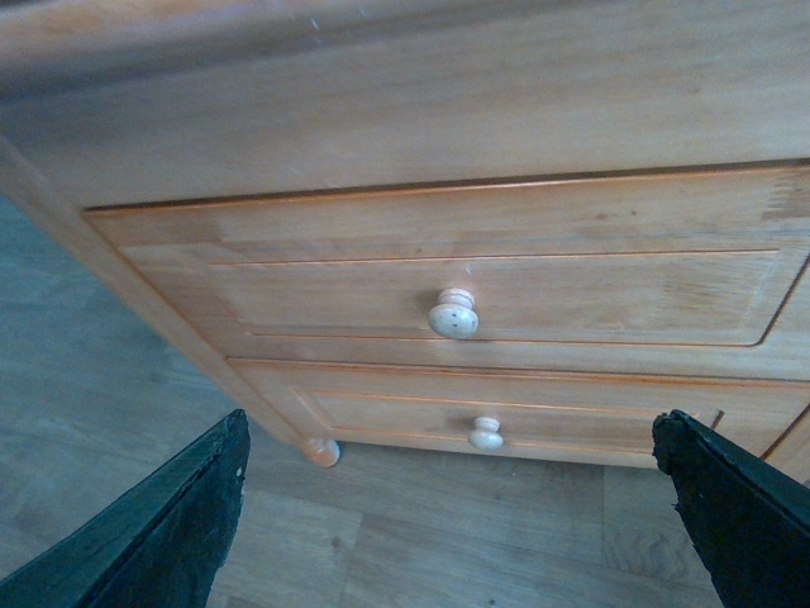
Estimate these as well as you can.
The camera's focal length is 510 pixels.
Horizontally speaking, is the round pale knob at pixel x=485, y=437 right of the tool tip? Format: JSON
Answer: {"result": true}
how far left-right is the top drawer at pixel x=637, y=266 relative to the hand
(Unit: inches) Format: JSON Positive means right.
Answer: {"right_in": 3.5}
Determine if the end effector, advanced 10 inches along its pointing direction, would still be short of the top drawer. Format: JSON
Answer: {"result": false}
